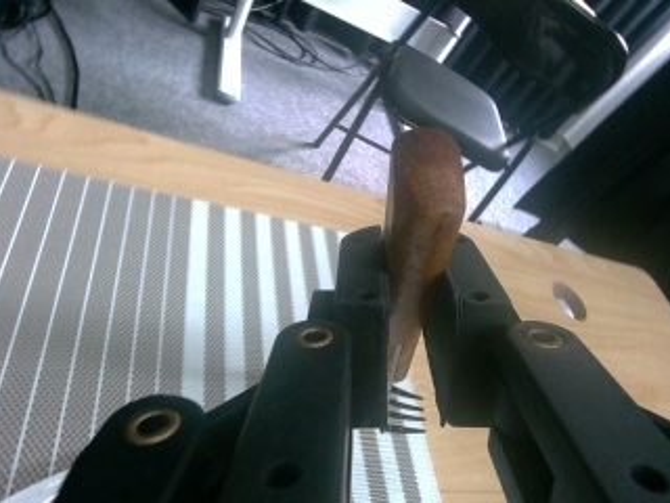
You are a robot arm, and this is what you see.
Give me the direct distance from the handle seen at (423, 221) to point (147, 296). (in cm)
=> 22.1
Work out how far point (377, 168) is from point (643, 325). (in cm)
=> 117.4
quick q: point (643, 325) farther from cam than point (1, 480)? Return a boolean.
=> True
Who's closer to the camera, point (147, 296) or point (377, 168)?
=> point (147, 296)
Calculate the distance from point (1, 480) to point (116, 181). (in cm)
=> 17.8
